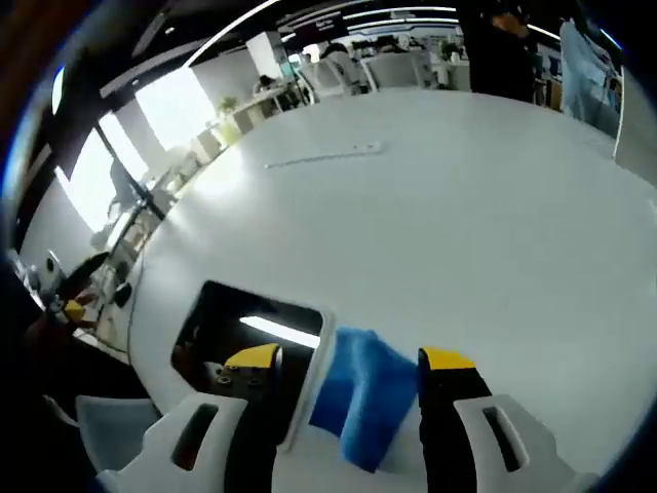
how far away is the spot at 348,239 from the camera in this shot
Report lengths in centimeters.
Approximately 27.9 centimeters.

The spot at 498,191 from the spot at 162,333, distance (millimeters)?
Approximately 607 millimeters.

